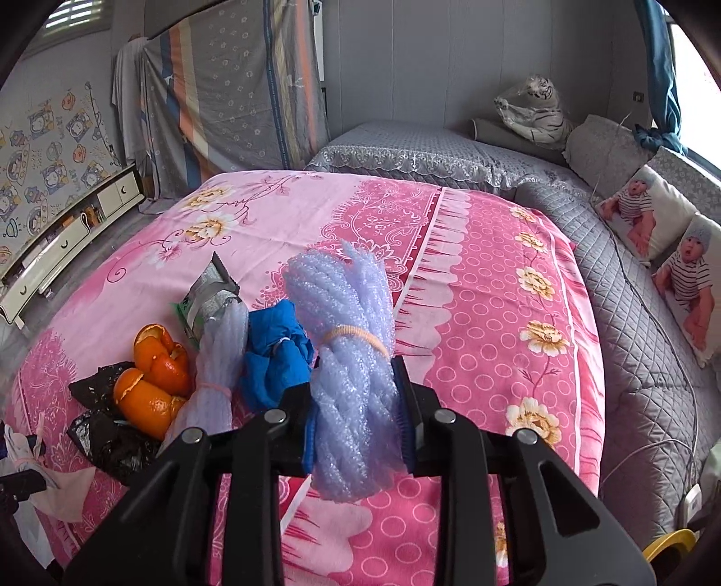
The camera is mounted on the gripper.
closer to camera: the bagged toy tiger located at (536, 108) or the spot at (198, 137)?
The bagged toy tiger located at (536, 108)
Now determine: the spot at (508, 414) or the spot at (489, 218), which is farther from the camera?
The spot at (489, 218)
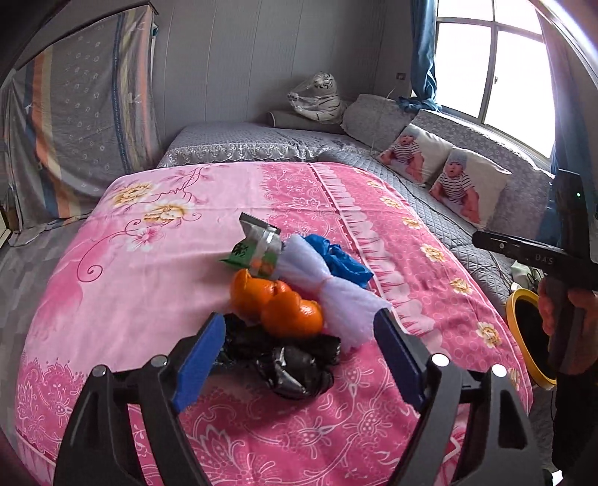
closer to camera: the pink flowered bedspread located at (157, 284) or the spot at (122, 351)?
The spot at (122, 351)
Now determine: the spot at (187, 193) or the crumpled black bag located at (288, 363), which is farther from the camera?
The spot at (187, 193)
